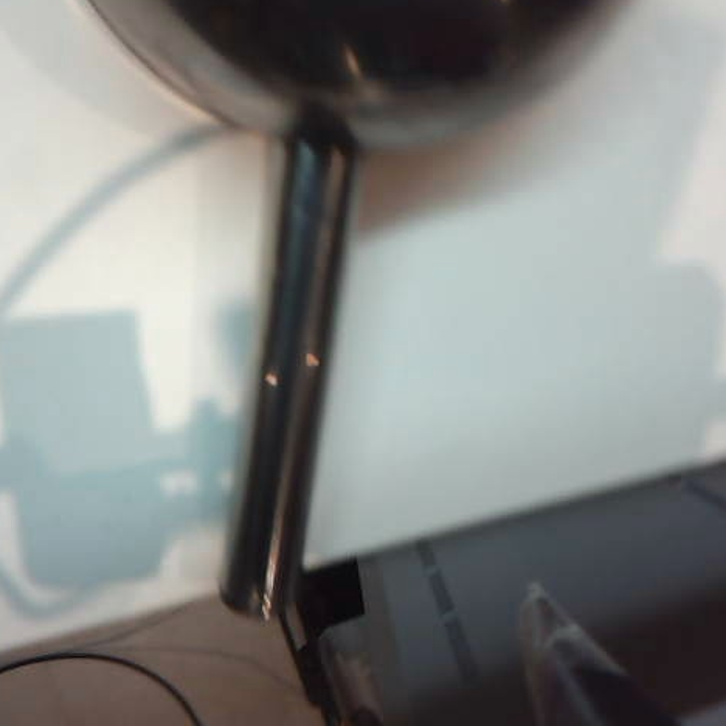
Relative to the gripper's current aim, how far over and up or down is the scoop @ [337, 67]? right by 1.1 cm, then up by 6.5 cm
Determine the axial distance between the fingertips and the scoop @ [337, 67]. 5.6 cm
